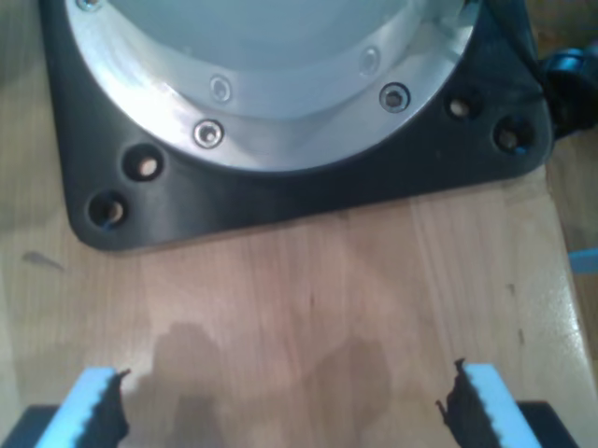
A string stretched from the black base plate seen at (308, 191) to pixel (432, 425) would measure 7.7cm.
The wooden table seen at (308, 281) lies at a distance from pixel (404, 60) of about 7.4cm.
The distance from the camera to the wooden table seen at (308, 281) is 17.2cm.
Pixel (270, 139) is at a depth of 15.4cm.
In the real scene, pixel (411, 410) and pixel (313, 208) are separated by 6.6cm, point to point.
